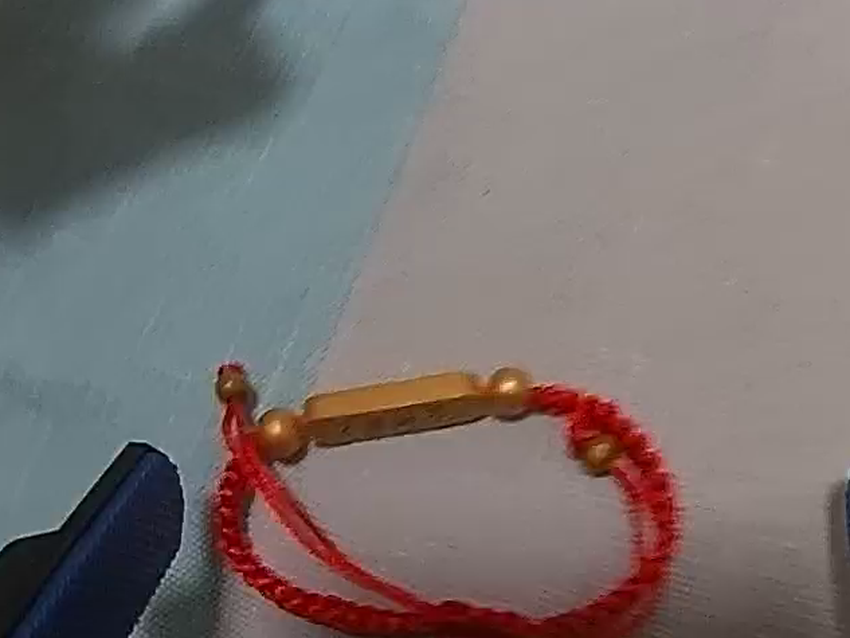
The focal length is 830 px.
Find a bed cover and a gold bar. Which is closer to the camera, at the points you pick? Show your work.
Bed cover: at (795, 112), depth: about 15.8 cm
Gold bar: at (422, 403), depth: about 12.8 cm
Depths: 12.8 < 15.8
Closer: gold bar
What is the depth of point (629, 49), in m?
0.168
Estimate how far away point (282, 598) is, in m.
0.118
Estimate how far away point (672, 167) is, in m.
0.154
